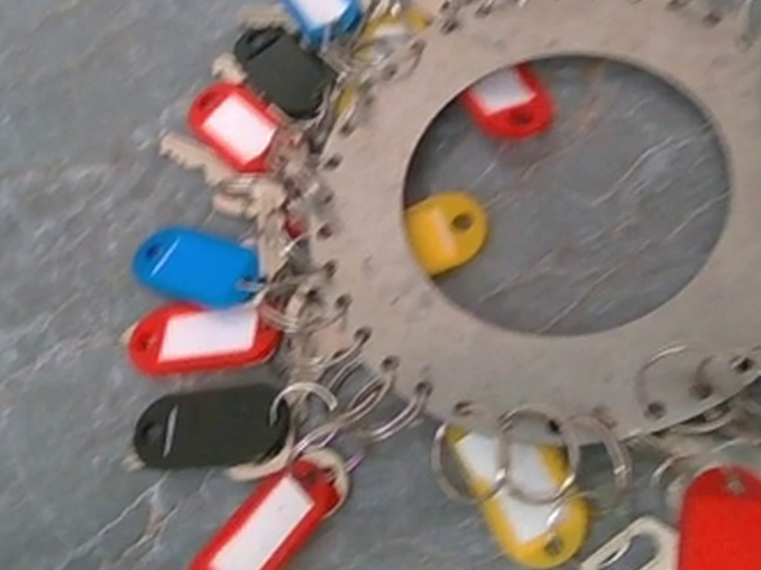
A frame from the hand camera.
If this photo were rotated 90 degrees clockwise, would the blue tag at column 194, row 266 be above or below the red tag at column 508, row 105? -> Above.
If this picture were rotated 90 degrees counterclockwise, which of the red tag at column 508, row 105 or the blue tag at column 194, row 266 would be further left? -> The red tag.
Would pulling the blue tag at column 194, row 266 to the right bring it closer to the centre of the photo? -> Yes.
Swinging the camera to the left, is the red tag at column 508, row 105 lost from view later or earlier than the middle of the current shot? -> Earlier.
